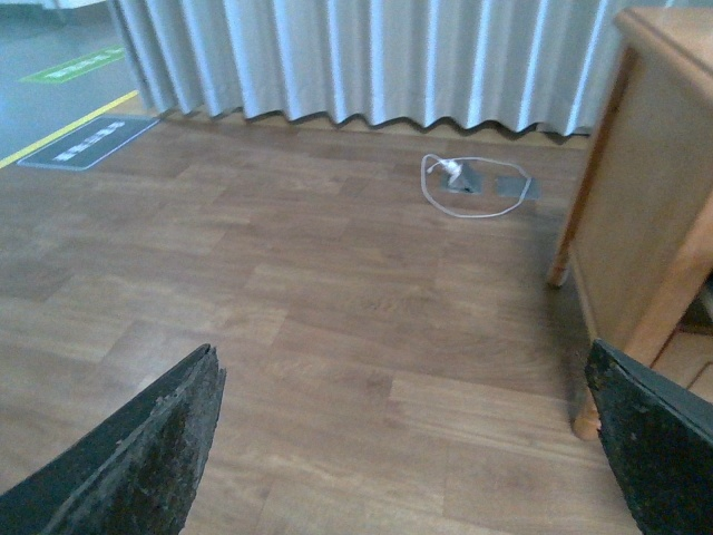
Question: Tell me which of the spot at pixel (234,156) and the spot at pixel (140,234) is more distant from the lens. Use a full sentence.
Answer: Measured from the camera, the farther of the spot at pixel (234,156) and the spot at pixel (140,234) is the spot at pixel (234,156).

Question: Is the spot at pixel (450,486) less than 120 cm away from where the picture was taken? Reply YES or NO.
Answer: YES

Question: Compute the depth of the spot at pixel (540,16) in camera coordinates. Use a full sentence.
Answer: Relative to the camera, the spot at pixel (540,16) sits at a depth of 133.5 cm.

Question: Which is the far one, the spot at pixel (287,365) or the spot at pixel (203,23)? Use a full sentence.
Answer: Ranking the spot at pixel (287,365) and the spot at pixel (203,23) by depth, the farther comes out as the spot at pixel (203,23).

